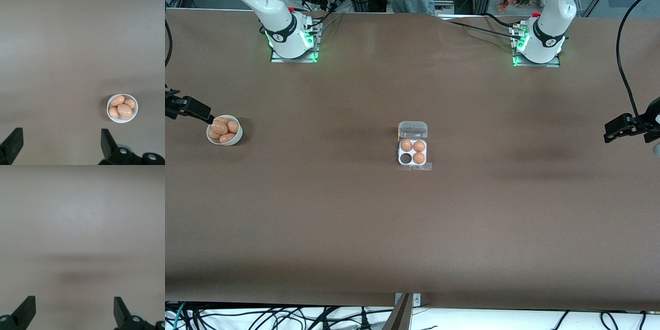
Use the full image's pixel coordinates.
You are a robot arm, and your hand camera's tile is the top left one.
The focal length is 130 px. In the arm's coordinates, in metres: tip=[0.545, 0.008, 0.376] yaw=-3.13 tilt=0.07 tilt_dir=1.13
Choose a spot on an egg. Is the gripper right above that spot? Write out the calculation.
Egg: pixel (124, 110)
Where the gripper would land: (71, 81)
Offset right in the image ≈ 0.194 m
Offset up in the image ≈ -0.096 m
Image right, in the arm's axes = (cos(yaw), sin(yaw)) = (cos(-3.13), sin(-3.13)) = (-1.000, -0.012)
Image up, in the arm's axes = (-sin(yaw), cos(yaw)) = (0.012, -1.000)
Move = offset right × image right + offset up × image up = 0.194 × (-1.000, -0.012) + (-0.096) × (0.012, -1.000) = (-0.195, 0.094) m
Target = tip + move = (0.545, 0.008) + (-0.195, 0.094) = (0.350, 0.102) m
Distance to move = √((-0.195)² + 0.094²) = 0.216 m
Lined up (within 0.02 m)? 0.216 ≥ 0.02, so no
